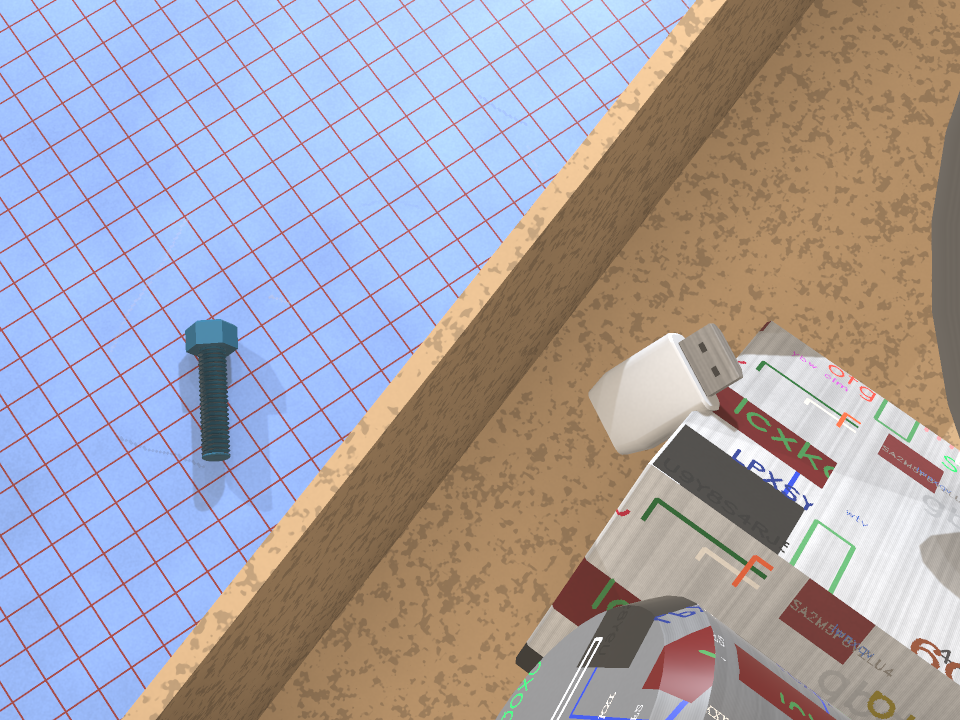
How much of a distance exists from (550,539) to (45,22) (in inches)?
8.45

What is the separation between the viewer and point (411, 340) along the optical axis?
487 mm

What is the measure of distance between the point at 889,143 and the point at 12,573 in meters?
0.277

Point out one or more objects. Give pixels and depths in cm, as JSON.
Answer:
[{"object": "bolt", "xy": [213, 382], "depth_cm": 47.1}]

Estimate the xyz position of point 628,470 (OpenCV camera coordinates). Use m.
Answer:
(0.041, 0.030, 0.474)

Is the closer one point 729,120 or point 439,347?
point 439,347

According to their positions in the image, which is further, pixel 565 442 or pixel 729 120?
pixel 729 120

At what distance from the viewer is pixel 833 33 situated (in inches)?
20.36

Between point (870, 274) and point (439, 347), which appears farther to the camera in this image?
point (870, 274)

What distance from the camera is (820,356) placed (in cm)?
43.8

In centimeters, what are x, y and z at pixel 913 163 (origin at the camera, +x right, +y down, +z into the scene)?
(12.7, -5.7, 50.5)

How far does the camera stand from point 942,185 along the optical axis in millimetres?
370

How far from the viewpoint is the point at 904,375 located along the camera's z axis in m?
0.485

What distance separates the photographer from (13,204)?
0.495m

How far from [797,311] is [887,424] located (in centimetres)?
7.2

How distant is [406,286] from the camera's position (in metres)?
0.491

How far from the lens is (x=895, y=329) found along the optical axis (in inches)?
19.26

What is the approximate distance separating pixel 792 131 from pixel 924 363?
79mm
